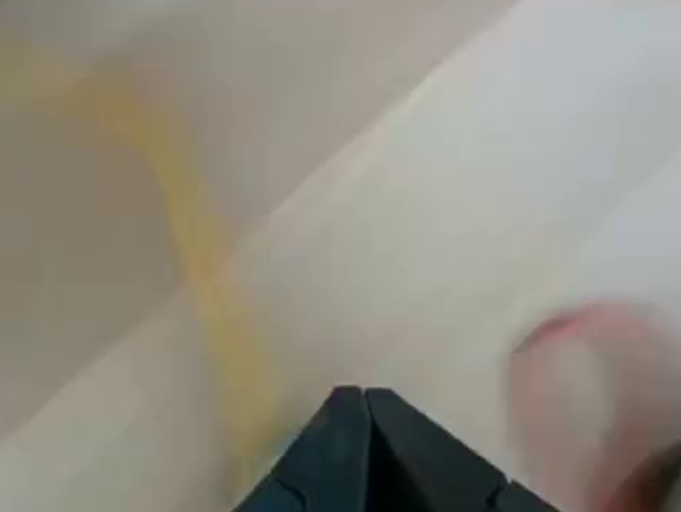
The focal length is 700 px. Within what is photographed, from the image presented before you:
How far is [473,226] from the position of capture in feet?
0.489

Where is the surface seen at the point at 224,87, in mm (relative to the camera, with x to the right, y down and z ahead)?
(-25, -35, 146)

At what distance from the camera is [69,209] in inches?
5.36

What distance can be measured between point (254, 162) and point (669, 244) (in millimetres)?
90

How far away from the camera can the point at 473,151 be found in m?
0.152

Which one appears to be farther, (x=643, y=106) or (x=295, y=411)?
(x=643, y=106)

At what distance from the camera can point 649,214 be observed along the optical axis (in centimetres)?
15.6

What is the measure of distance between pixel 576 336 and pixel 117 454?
0.096 metres

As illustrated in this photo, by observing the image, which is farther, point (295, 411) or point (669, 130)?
point (669, 130)

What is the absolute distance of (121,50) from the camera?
144 millimetres

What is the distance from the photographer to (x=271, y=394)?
0.136m

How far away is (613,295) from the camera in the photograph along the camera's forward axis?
15.1 centimetres

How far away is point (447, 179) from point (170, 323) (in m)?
0.065

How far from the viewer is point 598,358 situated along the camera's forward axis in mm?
148

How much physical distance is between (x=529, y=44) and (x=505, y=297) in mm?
56

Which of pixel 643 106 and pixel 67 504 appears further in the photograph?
pixel 643 106

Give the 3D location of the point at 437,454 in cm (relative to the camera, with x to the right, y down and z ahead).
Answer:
(1.1, 2.3, 8.0)

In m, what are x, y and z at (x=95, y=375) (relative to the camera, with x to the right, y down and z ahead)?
(-0.048, 0.023, 0.131)

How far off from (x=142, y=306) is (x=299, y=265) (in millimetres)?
32

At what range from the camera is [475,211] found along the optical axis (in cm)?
15.0

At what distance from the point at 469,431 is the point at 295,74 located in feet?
0.269
